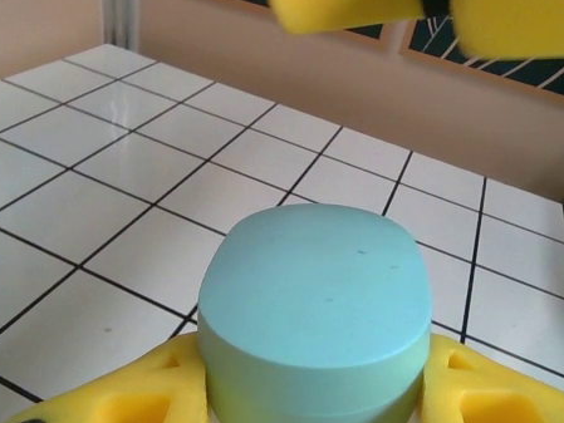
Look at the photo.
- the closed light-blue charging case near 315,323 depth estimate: 7 cm.
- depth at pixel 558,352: 41 cm.
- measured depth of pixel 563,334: 43 cm.
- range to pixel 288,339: 7 cm.
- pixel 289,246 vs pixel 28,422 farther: Pixel 289,246.
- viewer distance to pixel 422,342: 7 cm.
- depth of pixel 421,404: 7 cm.
